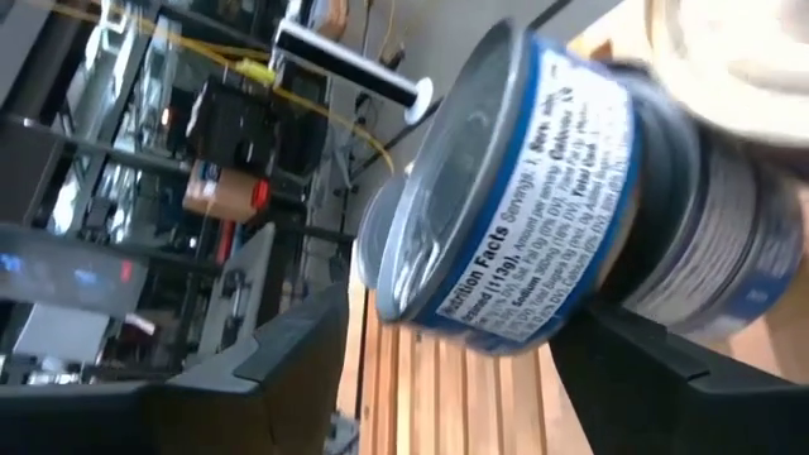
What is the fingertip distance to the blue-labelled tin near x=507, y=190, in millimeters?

41

